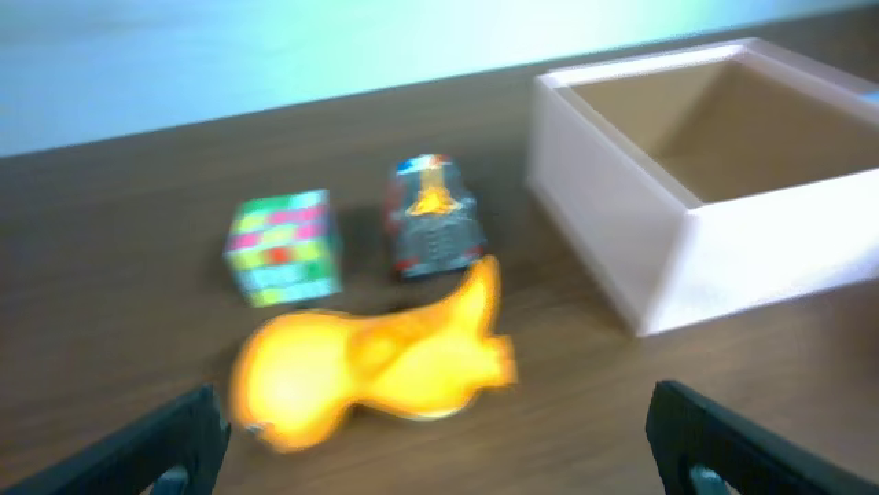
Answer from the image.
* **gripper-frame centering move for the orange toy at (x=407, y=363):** Left by 1.6 centimeters, down by 7.2 centimeters.
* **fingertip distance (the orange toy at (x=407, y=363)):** 12.3 centimeters.
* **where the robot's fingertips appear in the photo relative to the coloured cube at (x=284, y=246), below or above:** Below.
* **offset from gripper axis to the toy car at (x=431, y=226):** Left by 0.6 centimeters, down by 3.7 centimeters.
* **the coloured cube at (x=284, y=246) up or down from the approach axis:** Down.
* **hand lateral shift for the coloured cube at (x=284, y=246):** Left by 10.2 centimeters.
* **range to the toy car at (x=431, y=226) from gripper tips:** 18.9 centimeters.
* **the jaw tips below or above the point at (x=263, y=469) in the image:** Above.
